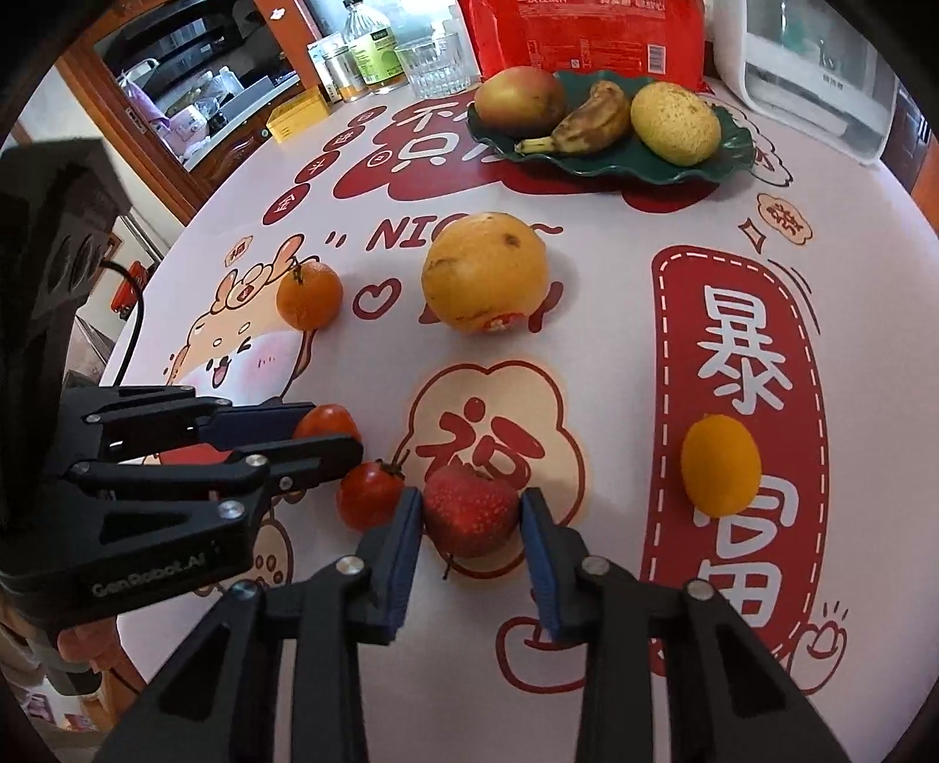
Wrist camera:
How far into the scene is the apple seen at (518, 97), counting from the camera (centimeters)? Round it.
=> 18 cm.
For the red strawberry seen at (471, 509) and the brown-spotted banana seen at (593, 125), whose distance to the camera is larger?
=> The brown-spotted banana.
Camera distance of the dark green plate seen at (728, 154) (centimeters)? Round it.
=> 16 cm.
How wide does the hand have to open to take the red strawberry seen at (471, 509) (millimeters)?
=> 32 mm.
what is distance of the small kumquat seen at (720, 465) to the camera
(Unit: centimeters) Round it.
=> 10 cm.
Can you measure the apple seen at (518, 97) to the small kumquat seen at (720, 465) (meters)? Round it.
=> 0.25 m.
